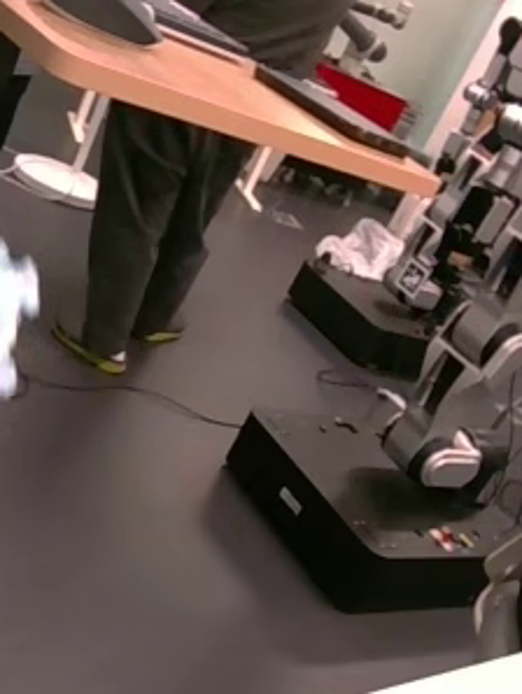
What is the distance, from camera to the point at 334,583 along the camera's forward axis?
218.3 cm

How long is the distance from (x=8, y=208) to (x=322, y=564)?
205.1cm

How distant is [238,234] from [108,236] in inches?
95.12

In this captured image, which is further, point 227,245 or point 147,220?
point 227,245

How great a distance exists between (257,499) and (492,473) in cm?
67.7

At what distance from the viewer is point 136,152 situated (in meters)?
2.398

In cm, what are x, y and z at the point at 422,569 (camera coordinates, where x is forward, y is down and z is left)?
(222.2, 53.7, -38.5)

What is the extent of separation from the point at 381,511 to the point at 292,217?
3758 millimetres

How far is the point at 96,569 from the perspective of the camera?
74.54 inches

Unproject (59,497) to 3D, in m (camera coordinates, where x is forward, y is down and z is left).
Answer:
(2.060, 0.347, 0.464)

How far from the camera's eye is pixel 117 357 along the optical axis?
2.743 meters

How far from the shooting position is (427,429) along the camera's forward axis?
7.967 ft

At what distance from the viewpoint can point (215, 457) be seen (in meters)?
2.584

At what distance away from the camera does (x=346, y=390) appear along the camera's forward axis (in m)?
3.535

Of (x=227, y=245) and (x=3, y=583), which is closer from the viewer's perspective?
(x=3, y=583)

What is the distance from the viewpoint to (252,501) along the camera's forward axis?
8.020 ft

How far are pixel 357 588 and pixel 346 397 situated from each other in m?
1.381

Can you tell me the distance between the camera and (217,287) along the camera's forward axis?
395.8 cm

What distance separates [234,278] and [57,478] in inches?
85.32

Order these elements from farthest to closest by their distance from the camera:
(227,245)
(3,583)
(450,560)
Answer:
(227,245), (450,560), (3,583)

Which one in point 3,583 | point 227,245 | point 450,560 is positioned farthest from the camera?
point 227,245

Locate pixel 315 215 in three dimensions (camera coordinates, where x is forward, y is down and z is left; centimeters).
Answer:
(625.9, -87.6, -35.3)

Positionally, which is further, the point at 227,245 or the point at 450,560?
the point at 227,245
